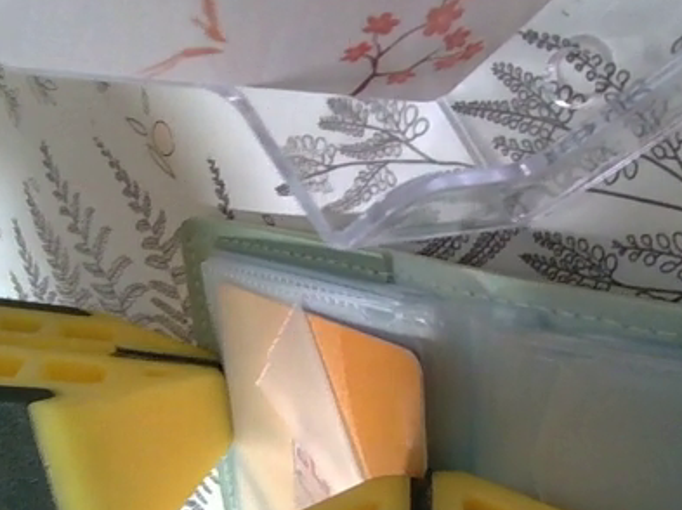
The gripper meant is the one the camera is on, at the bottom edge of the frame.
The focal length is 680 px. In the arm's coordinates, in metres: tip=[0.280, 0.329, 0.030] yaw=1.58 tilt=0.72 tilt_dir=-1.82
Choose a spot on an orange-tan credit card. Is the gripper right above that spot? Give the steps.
Orange-tan credit card: pixel (377, 396)
Going straight down, the gripper lands at: (460, 474)
Error right in the image ~ -0.013 m
Error up in the image ~ 0.010 m
Image right, in the arm's axes = (cos(yaw), sin(yaw)) = (cos(1.58), sin(1.58)) = (-0.009, 1.000)
Image up, in the arm's axes = (-sin(yaw), cos(yaw)) = (-1.000, -0.009)
Move = error right * image right + error up * image up = -0.013 * (-0.009, 1.000) + 0.010 * (-1.000, -0.009) = (-0.010, -0.013) m
Target = tip + move = (0.280, 0.329) + (-0.010, -0.013) = (0.270, 0.316) m
Length of the move = sqrt((-0.010)**2 + (-0.013)**2) = 0.016 m
Lined up (within 0.02 m)? 0.016 < 0.02, so yes
